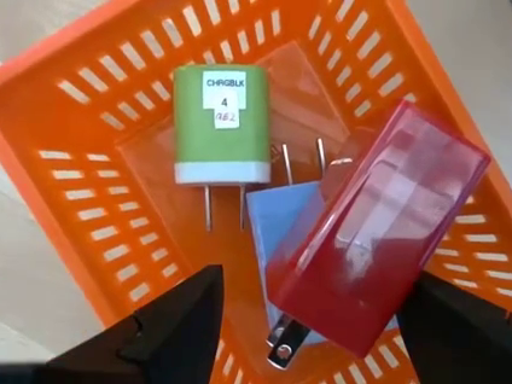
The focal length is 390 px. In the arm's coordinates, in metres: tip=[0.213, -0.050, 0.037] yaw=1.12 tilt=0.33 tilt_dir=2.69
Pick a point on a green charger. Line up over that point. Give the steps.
Green charger: at (214, 126)
Where the gripper would land: (314, 281)
Error right in the image ≈ -0.030 m
Error up in the image ≈ 0.046 m
Image right, in the arm's axes = (cos(yaw), sin(yaw)) = (cos(1.12), sin(1.12)) = (0.436, 0.900)
Image up, in the arm's axes = (-sin(yaw), cos(yaw)) = (-0.900, 0.436)
Move = error right × image right + error up × image up = -0.030 × (0.436, 0.900) + 0.046 × (-0.900, 0.436) = (-0.054, -0.007) m
Goal = tip + move = (0.213, -0.050) + (-0.054, -0.007) = (0.159, -0.057) m
Length of the move = √((-0.054)² + (-0.007)²) = 0.054 m
Already lined up (within 0.02 m)? 0.054 ≥ 0.02, so no
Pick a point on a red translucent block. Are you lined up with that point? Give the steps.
Red translucent block: at (374, 230)
Where the gripper would land: (314, 281)
Error right in the image ≈ 0.011 m
Error up in the image ≈ 0.016 m
Image right, in the arm's axes = (cos(yaw), sin(yaw)) = (cos(1.12), sin(1.12)) = (0.436, 0.900)
Image up, in the arm's axes = (-sin(yaw), cos(yaw)) = (-0.900, 0.436)
Move = error right × image right + error up × image up = 0.011 × (0.436, 0.900) + 0.016 × (-0.900, 0.436) = (-0.010, 0.017) m
Goal = tip + move = (0.213, -0.050) + (-0.010, 0.017) = (0.203, -0.033) m
Length of the move = √((-0.010)² + 0.017²) = 0.01972 m
Lined up (within 0.02 m)? 0.01972 < 0.02, so yes
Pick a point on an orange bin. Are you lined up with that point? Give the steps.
Orange bin: at (38, 85)
Where the gripper would land: (314, 281)
Error right in the image ≈ -0.076 m
Error up in the image ≈ 0.054 m
Image right, in the arm's axes = (cos(yaw), sin(yaw)) = (cos(1.12), sin(1.12)) = (0.436, 0.900)
Image up, in the arm's axes = (-sin(yaw), cos(yaw)) = (-0.900, 0.436)
Move = error right × image right + error up × image up = -0.076 × (0.436, 0.900) + 0.054 × (-0.900, 0.436) = (-0.082, -0.045) m
Goal = tip + move = (0.213, -0.050) + (-0.082, -0.045) = (0.131, -0.095) m
Length of the move = √((-0.082)² + (-0.045)²) = 0.094 m
Lined up (within 0.02 m)? 0.094 ≥ 0.02, so no
